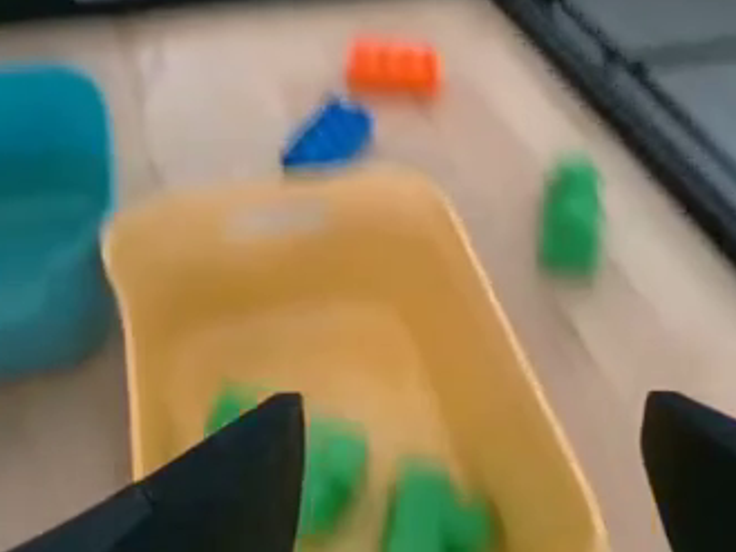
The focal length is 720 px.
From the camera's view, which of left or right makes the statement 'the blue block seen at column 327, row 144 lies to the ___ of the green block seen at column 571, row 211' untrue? right
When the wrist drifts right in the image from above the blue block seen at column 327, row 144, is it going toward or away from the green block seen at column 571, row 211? toward
